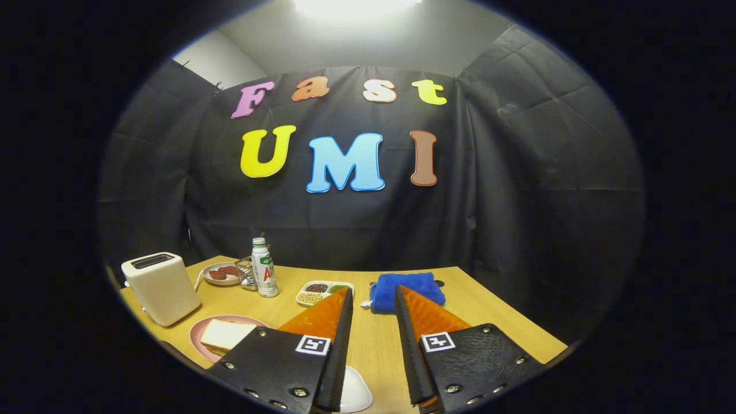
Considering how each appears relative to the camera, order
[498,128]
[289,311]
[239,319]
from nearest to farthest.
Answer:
[239,319] → [289,311] → [498,128]

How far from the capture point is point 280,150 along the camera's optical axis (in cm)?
83.5

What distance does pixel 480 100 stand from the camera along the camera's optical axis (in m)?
0.752

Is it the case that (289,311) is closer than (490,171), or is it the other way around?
(289,311)

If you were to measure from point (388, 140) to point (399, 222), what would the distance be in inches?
18.26

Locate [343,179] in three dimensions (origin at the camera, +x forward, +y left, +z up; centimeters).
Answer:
(84.5, 13.6, 18.3)

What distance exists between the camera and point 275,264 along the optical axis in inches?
32.01

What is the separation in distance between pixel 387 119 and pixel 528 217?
85.4 centimetres

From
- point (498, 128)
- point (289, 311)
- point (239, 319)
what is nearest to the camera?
point (239, 319)

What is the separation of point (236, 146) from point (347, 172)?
2.318 ft

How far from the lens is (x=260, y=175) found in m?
0.821

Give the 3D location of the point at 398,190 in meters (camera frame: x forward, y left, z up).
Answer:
(0.860, -0.118, 0.129)

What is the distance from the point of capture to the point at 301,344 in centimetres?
6.0

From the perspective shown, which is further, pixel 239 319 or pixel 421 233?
pixel 421 233

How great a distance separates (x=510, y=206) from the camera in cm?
65.6

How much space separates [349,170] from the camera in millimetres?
849

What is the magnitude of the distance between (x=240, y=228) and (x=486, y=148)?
1.355 metres

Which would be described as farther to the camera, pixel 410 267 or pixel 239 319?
pixel 410 267

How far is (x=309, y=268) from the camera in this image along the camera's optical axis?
32.51 inches

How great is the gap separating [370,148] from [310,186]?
35.0 centimetres

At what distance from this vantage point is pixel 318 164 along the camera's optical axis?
843 mm

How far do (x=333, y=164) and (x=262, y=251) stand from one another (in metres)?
0.565

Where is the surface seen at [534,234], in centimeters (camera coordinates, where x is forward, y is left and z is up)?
(51.7, -61.2, -8.9)
